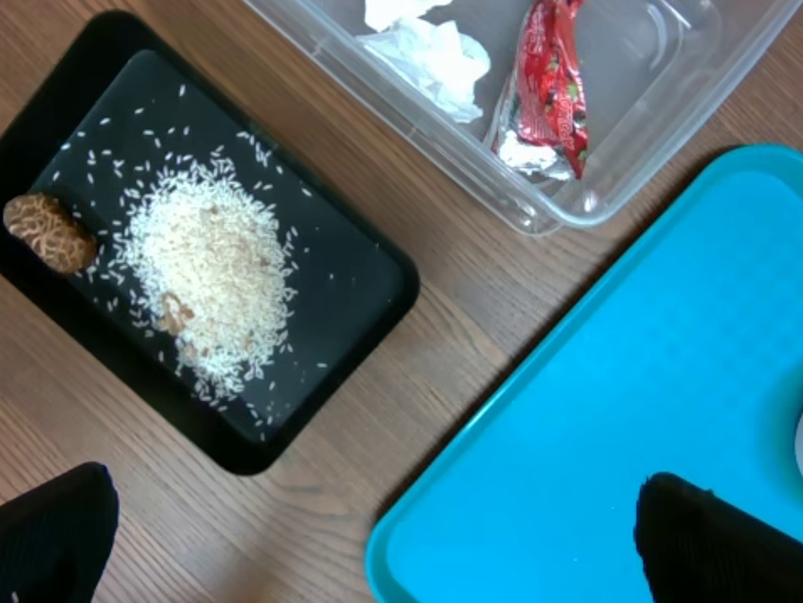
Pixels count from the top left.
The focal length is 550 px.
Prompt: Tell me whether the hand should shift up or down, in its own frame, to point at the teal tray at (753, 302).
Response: down

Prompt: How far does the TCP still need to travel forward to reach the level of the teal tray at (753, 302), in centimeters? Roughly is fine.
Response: 26 cm

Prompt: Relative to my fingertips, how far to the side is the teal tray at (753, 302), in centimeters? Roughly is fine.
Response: right: 26 cm

